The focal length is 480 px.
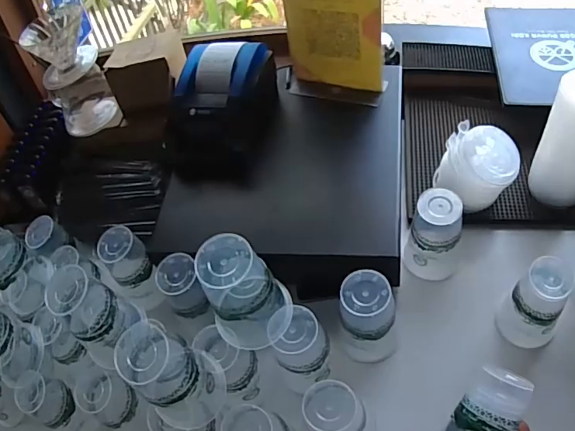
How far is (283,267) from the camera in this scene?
2.143ft

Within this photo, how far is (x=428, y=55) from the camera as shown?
2.746ft

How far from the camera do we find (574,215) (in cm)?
65.9

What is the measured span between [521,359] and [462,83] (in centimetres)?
51.0

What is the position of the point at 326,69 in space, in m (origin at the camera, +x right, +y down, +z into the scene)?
(0.053, -0.227, 0.718)

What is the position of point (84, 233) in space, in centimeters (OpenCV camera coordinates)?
(-35.9, 2.5, 78.3)

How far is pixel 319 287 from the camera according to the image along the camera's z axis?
63.3cm

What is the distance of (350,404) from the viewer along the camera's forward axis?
44.7 centimetres

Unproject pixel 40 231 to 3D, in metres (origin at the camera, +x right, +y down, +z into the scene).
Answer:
(-0.388, 0.017, 0.667)

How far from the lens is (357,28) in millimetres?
643

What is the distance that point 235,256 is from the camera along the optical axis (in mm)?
438

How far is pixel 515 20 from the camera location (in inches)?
32.26

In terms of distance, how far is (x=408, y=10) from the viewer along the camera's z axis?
117.87 inches
